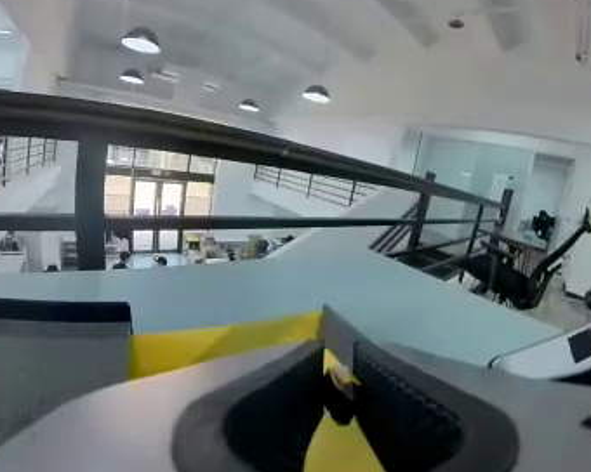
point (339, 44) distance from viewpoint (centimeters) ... 429.0
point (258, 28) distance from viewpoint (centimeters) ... 409.5
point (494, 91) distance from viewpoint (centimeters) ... 325.1
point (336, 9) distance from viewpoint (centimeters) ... 344.8
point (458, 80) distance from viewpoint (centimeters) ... 365.1
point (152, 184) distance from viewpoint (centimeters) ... 610.4
